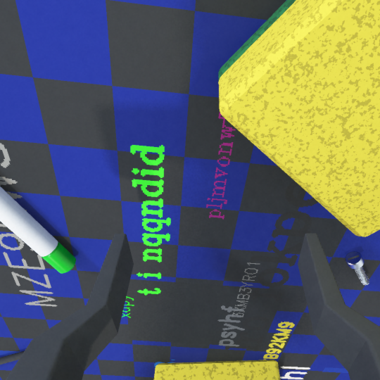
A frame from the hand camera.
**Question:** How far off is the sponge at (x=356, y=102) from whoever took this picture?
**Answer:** about 8.3 cm

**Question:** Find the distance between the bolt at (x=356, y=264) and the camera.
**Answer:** about 15.1 cm

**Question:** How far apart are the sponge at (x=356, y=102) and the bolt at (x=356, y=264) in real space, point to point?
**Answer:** about 9.5 cm

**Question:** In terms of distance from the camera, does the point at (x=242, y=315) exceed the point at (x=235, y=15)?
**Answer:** yep

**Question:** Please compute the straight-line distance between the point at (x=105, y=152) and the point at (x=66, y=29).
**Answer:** about 4.3 cm

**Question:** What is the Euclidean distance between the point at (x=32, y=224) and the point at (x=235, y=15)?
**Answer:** about 11.4 cm

